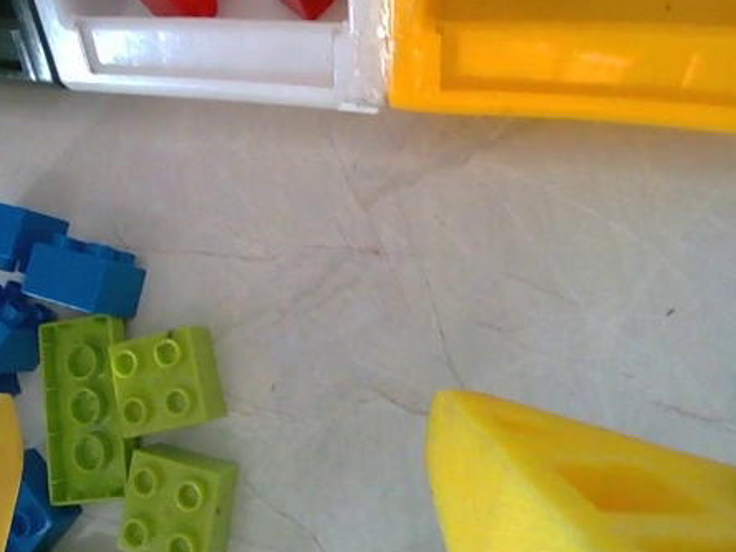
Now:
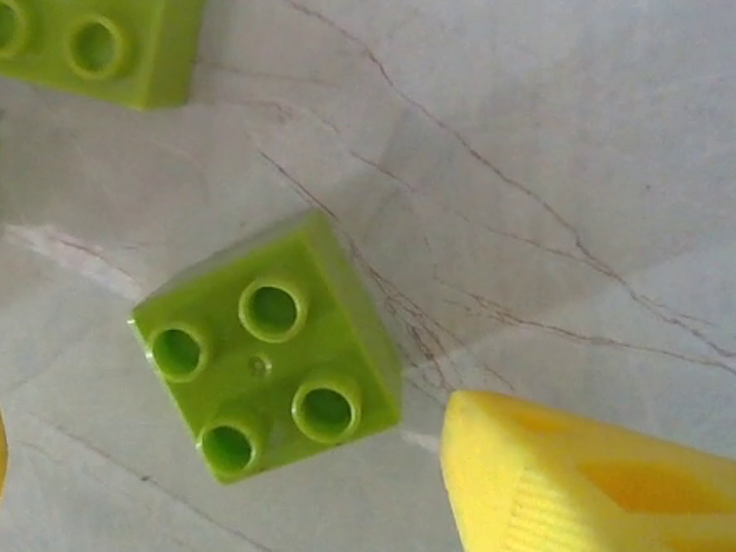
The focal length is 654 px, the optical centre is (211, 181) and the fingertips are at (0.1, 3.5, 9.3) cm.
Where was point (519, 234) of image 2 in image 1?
out of view
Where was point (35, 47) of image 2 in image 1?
[151, 545]
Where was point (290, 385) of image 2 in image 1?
out of view
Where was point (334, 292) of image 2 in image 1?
out of view
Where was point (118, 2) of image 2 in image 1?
[190, 526]
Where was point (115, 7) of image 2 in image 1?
[188, 528]
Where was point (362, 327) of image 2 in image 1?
out of view
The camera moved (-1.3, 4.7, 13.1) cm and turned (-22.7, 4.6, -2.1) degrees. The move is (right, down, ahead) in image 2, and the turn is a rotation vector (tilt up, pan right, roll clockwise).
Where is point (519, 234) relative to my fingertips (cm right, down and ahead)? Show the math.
Same point in image 1: out of view, so can't triangulate
Depth ≈ 10.1 cm
Right of the camera = (x - centre x) · depth / focal length = (519 - 211) · 10.1 / 654 = 4.8 cm
Down from the camera = (y - centre y) · depth / focal length = (234 - 181) · 10.1 / 654 = 0.8 cm
Offset = (right, down, depth) - fingertips = (4.8, 0.8, 10.1) - (0.1, 3.5, 9.3) = (4.7, -2.7, 0.8) cm
Would closing now pinch that exact spot? no
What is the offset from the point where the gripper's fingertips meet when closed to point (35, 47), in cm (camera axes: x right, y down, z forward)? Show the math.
Same point in image 1: (151, 545)
Lens distortion: small
Without the rotation = (151, 545) rotated by (22.7, -4.6, 2.1) degrees = (100, 253)
Disparity in y = 253 - 47 = 206 px
Pixels from centre = 253 - 181 = 72 px
Depth = (focal length · move down - pixels from centre · move ahead) / disparity = (654 · 4.7 - 72 · 13.1) / 206 = (3073.8 - 943.2) / 206 = 2130.6 / 206 = 10.3 cm
Right of the camera = (x - centre x) · depth / focal length = (35 - 211) · 10.3 / 654 = -2.8 cm
Down from the camera = (y - centre y) · depth / focal length = (47 - 181) · 10.3 / 654 = -2.1 cm
Offset = (right, down, depth) - fingertips = (-2.8, -2.1, 10.3) - (0.1, 3.5, 9.3) = (-2.9, -5.6, 1.0) cm
Would closing now pinch that exact spot? no
